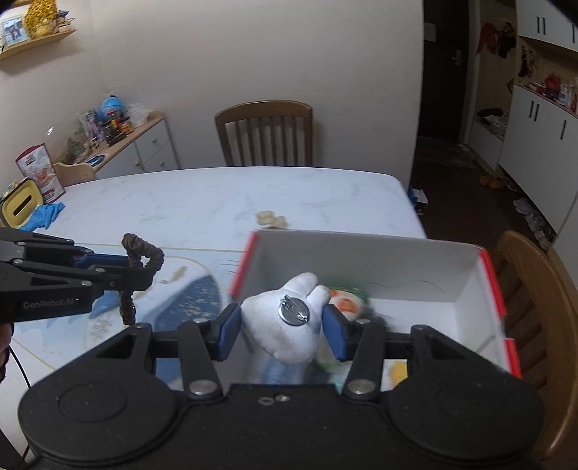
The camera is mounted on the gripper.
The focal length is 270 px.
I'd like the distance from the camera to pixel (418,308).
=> 32.9cm.
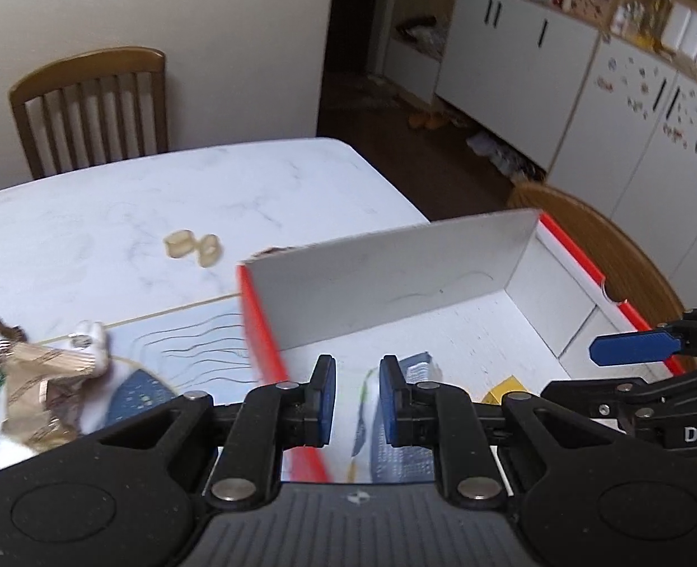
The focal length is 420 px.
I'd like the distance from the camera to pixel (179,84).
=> 106.7cm.
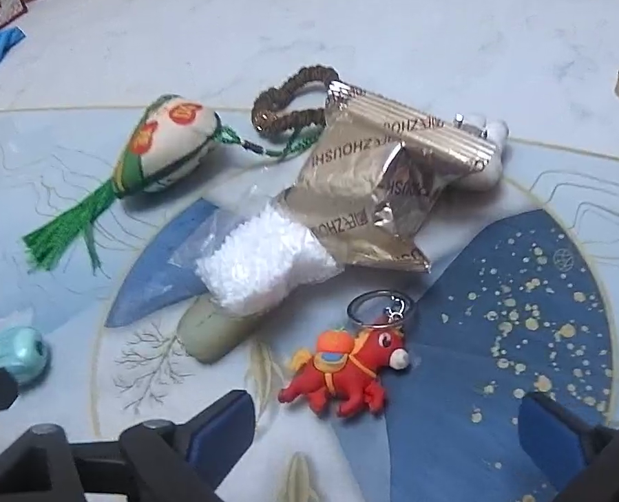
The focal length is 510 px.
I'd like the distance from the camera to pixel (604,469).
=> 6.8cm.
